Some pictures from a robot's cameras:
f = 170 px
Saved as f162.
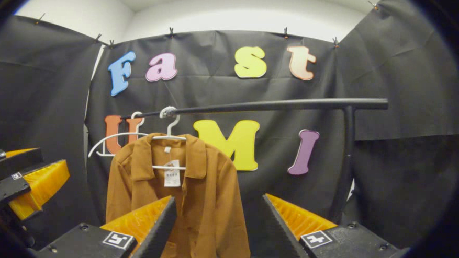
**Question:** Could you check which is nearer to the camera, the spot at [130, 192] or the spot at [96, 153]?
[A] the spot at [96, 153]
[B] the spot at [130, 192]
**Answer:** B

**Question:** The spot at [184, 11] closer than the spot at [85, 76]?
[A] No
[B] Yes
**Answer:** A

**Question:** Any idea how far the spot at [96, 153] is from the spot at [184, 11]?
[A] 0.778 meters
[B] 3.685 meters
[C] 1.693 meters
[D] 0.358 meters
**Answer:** C

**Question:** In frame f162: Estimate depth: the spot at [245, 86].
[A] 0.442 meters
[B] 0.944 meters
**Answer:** B

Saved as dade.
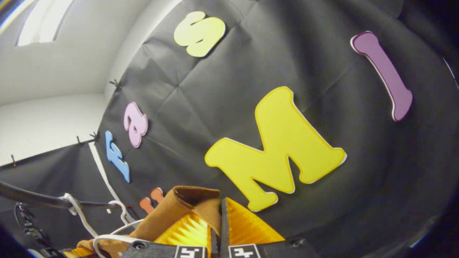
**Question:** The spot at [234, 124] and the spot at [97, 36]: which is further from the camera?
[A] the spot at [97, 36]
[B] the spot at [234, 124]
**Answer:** A

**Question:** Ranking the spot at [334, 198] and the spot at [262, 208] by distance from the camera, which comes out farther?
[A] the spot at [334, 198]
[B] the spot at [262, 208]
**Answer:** B

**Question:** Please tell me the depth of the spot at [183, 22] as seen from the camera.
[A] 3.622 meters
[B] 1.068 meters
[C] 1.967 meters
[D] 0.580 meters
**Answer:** D

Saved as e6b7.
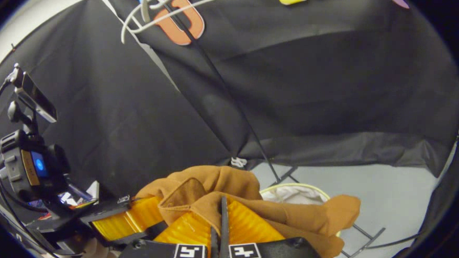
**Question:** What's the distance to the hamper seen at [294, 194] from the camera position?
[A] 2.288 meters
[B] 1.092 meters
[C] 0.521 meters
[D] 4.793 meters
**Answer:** C

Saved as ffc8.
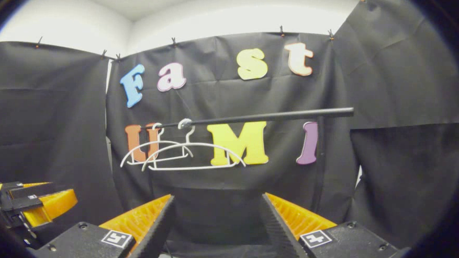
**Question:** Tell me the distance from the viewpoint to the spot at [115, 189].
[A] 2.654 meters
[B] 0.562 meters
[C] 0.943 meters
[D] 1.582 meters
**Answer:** C

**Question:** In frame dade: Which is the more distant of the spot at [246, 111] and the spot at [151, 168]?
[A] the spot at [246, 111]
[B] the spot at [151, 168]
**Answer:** B

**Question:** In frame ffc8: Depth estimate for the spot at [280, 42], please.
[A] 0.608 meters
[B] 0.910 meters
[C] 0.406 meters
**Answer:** B

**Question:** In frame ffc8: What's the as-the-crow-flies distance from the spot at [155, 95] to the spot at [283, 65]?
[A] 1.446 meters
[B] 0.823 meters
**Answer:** B

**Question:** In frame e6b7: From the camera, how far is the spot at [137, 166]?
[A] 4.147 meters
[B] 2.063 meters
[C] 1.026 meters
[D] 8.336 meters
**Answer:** C

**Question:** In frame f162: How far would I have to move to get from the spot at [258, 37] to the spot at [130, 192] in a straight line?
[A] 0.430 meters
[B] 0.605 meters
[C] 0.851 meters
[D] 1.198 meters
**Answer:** D

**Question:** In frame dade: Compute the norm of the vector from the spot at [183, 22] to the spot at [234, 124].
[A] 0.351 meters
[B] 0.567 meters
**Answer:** B

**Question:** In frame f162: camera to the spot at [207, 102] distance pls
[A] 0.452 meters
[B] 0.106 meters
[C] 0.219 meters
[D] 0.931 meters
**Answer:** D

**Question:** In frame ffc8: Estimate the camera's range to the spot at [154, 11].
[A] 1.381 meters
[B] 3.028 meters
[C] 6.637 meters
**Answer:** A

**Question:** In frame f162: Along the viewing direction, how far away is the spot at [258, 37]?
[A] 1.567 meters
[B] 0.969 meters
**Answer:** B

